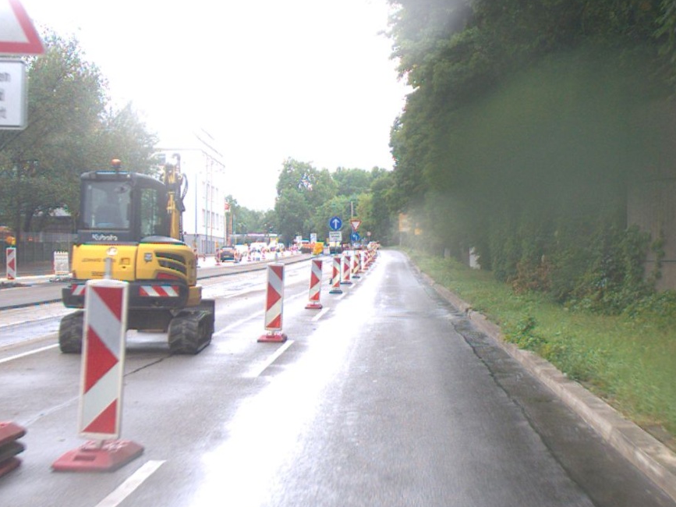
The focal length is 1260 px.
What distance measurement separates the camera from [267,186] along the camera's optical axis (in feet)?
70.1

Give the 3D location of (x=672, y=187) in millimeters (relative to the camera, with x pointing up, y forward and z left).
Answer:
(1198, 23789, -6414)

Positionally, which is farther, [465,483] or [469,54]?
[469,54]

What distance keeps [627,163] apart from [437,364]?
418 inches

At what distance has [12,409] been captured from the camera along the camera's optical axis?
477 inches

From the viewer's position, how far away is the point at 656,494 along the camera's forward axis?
7802 mm

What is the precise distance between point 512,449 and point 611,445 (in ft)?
2.84

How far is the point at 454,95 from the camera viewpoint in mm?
50543

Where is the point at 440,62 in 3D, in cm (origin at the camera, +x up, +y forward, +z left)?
(672, 4622, -381)

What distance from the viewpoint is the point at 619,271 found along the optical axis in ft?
86.1

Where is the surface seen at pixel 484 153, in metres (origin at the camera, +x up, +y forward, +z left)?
(3.73, 48.96, -5.74)

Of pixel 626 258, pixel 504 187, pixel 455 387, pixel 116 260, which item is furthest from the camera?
pixel 504 187

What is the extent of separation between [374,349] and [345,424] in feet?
27.1

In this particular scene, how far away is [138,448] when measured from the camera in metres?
9.29

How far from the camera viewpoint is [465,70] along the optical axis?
46.0 metres

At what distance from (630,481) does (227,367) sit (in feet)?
27.9

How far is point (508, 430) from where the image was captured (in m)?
10.6

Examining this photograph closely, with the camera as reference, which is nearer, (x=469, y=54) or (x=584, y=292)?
(x=584, y=292)

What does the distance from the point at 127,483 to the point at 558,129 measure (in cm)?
3103

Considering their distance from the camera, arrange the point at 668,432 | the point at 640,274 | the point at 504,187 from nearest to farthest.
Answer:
the point at 668,432 → the point at 640,274 → the point at 504,187

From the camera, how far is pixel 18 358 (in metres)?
17.3

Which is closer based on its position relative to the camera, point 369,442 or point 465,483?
point 465,483

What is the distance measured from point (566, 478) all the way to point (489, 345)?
11693 mm
